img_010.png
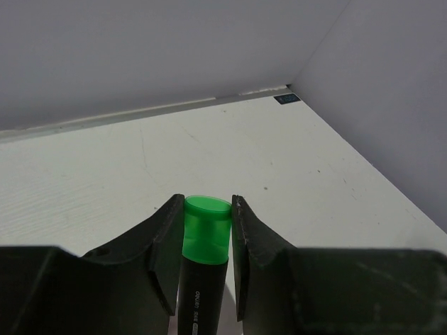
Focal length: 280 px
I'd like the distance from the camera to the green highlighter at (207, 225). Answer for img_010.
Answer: Estimated at 5 in.
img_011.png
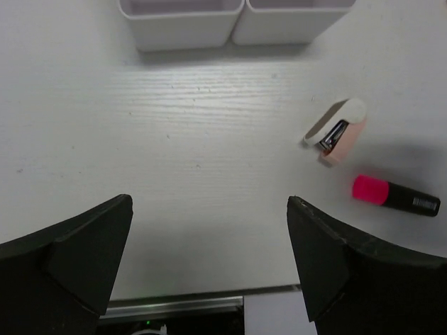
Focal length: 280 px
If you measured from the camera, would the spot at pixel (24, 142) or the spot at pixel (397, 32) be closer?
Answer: Closer: the spot at pixel (24, 142)
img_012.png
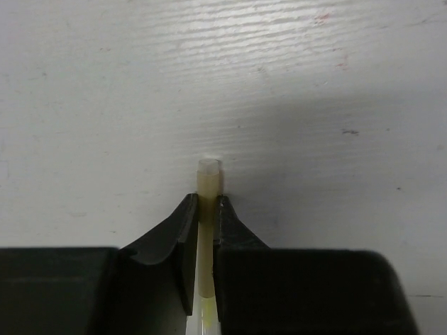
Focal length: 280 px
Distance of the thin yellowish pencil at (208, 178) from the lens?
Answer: Roughly 6 in from the viewpoint.
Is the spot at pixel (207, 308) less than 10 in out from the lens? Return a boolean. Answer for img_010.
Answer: True
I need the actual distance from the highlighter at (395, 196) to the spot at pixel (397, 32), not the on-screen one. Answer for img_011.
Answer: About 7 in.
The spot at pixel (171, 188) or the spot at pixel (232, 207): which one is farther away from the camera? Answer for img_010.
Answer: The spot at pixel (171, 188) is the farther one.
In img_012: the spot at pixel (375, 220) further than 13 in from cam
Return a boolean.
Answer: False
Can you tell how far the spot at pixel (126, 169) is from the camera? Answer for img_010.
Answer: The depth is 16 in.
